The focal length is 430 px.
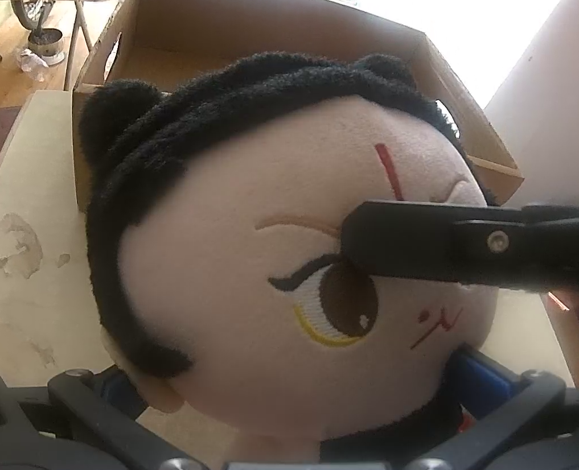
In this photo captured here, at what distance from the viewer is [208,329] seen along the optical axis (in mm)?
105

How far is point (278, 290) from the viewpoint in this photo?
0.346 feet

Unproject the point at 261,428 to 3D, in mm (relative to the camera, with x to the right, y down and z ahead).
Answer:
(-8, 53, 110)

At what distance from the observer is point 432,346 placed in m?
0.119

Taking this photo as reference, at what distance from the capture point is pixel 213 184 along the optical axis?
4.19 inches

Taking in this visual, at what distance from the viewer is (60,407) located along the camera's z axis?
84 millimetres

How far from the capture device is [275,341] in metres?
0.105

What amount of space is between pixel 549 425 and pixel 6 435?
0.114 m

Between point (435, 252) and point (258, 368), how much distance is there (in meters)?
0.053

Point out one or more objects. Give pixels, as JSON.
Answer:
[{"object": "table", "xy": [13, 269]}]

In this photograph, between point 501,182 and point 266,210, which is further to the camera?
point 501,182

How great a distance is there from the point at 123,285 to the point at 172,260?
1.6 cm

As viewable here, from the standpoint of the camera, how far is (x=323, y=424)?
11.0 centimetres

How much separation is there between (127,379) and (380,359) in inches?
2.79

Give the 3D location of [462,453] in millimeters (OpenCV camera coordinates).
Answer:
(30, 38, 64)

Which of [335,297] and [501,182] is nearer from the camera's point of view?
[335,297]

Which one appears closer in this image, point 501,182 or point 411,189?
point 411,189

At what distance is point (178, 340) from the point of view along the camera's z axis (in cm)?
10.6
